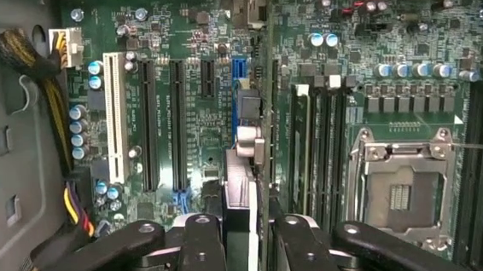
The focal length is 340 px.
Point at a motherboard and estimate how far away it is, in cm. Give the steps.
Location: (366, 103)
Endpoints: (68, 82), (468, 113)
Size in the image = √((468 - 68)² + (113 - 82)²) = 401 px
True size ≈ 27.4 cm
Depth = focal length · true size / size in the image = 340 · 27.4 / 401 = 23.2 cm
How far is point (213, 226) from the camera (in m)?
0.105
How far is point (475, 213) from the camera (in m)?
0.238
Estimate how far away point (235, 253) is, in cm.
11.4
